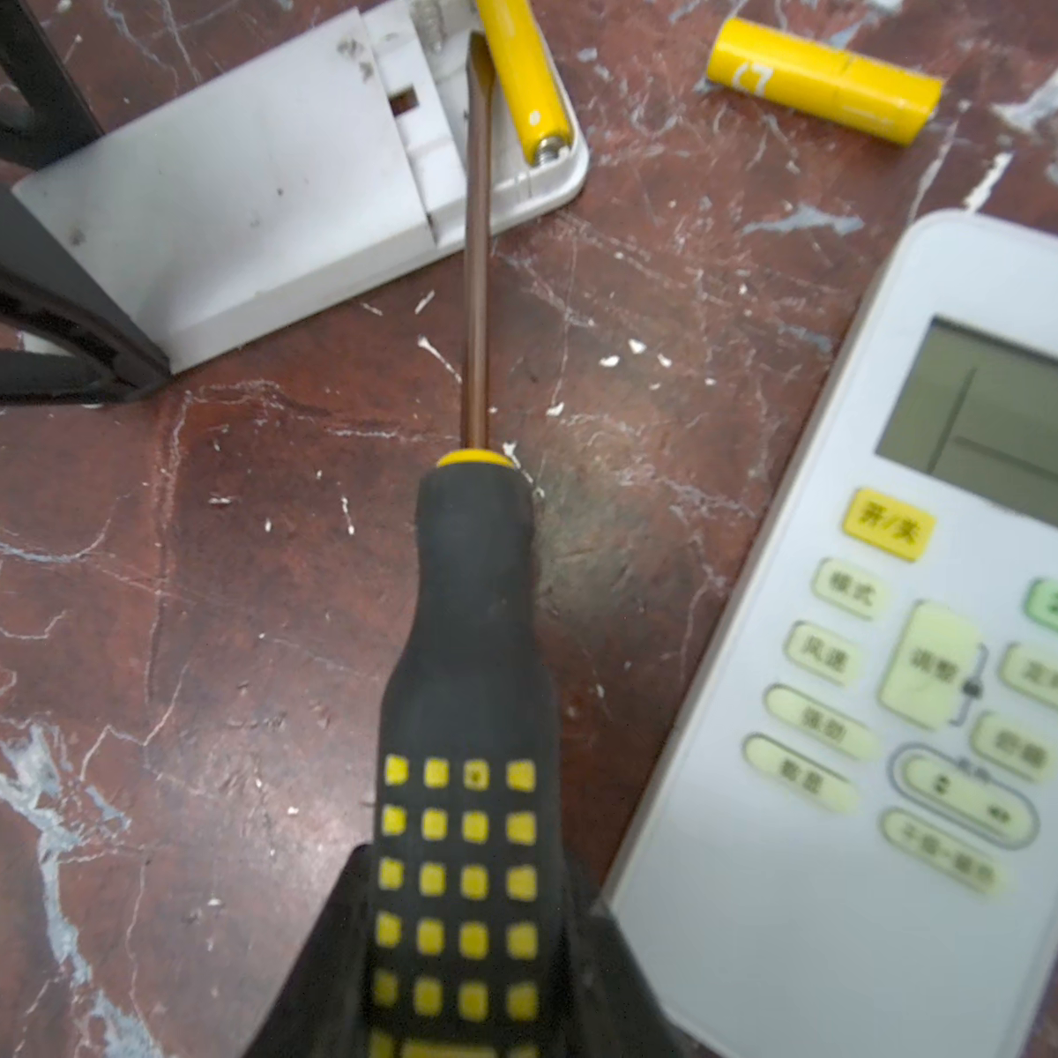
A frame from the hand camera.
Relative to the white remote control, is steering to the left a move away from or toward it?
away from
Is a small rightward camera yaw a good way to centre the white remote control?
yes
